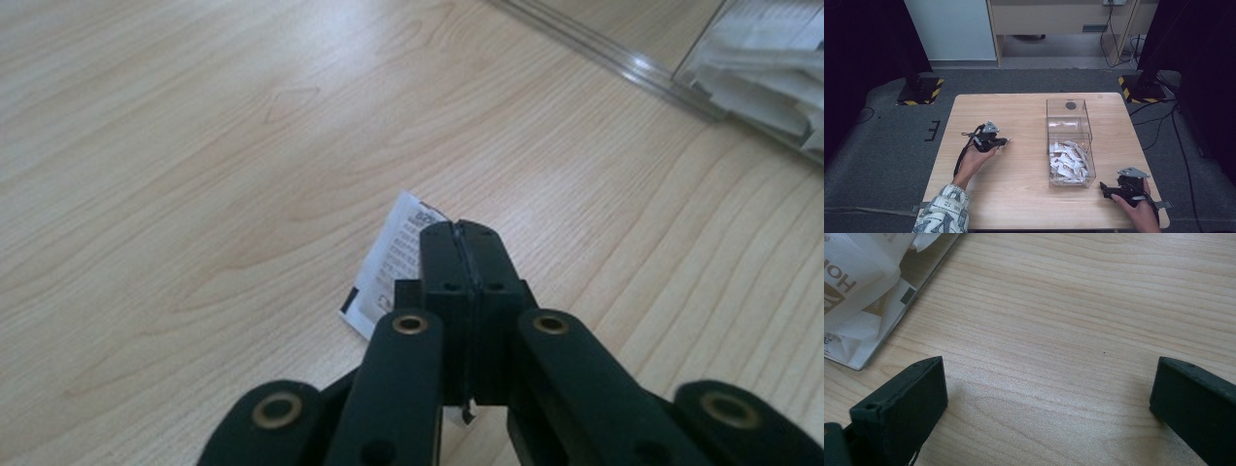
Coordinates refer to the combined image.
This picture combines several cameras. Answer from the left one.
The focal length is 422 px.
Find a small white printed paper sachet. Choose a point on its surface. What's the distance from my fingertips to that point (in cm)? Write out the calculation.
Where the fingertips would meet: pixel (450, 257), depth: about 11.2 cm
Small white printed paper sachet: pixel (397, 254), depth: about 13.7 cm
Ahead = object depth - fingertip depth = 13.7 - 11.2 = 2.5 cm
Right of the fingertips: about -1.5 cm
Down from the fingertips: about 0.1 cm
Straight-line distance = sqrt(ahead^2 + right^2 + down^2) = sqrt(2.5^2 + (-1.5)^2 + 0.1^2) = 2.9 cm
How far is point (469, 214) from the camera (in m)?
0.17
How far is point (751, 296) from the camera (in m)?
0.15
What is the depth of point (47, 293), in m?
0.15
